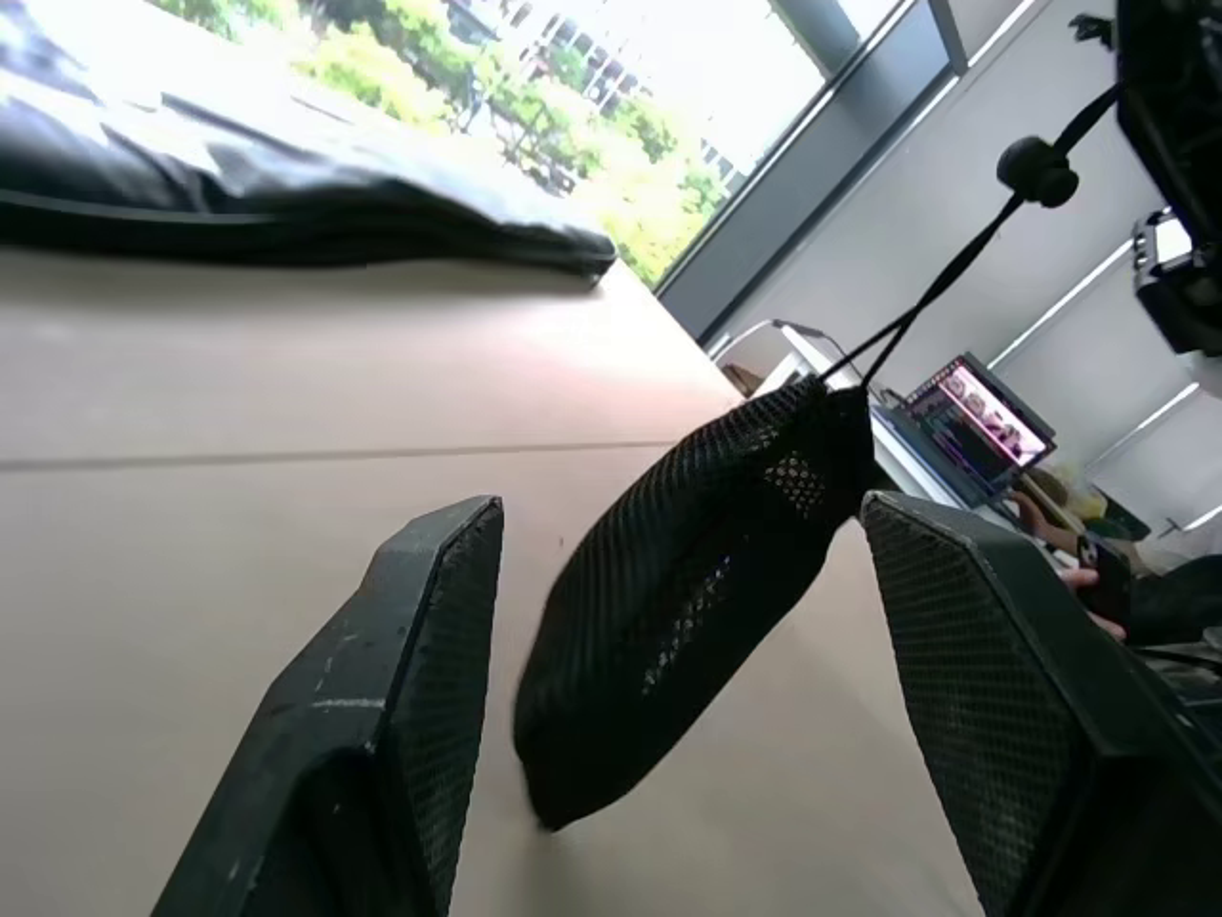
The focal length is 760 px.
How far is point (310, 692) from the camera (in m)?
0.063
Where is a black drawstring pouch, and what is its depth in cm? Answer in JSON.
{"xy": [684, 574], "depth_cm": 14.5}
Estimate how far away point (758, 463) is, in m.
0.147
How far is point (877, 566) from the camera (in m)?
0.106
